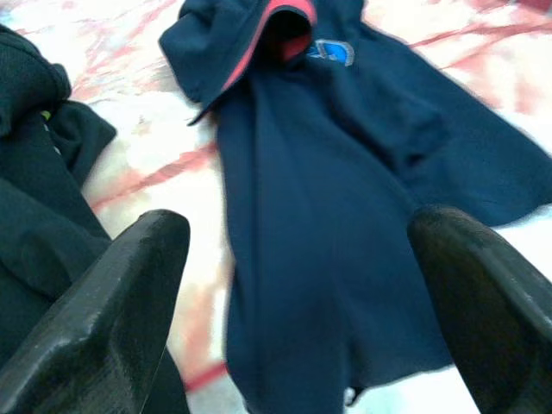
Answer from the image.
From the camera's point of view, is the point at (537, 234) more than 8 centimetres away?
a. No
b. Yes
b
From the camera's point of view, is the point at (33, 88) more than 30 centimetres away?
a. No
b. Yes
a
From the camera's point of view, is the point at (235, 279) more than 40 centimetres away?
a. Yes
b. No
b
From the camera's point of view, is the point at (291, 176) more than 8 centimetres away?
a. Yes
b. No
a
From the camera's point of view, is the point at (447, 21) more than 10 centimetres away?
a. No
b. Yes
b
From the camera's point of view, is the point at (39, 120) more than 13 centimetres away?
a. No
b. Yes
b
